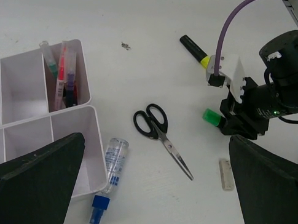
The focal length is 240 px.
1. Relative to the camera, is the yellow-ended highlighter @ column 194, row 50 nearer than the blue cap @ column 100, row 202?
nope
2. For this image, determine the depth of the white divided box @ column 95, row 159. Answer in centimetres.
30.7 cm
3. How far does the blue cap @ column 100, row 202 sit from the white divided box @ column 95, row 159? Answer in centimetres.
7.7 cm
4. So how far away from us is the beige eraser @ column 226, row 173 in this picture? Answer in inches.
17.2 in
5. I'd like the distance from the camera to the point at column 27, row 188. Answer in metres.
0.093 m
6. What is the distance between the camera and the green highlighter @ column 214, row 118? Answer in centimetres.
47.0 cm
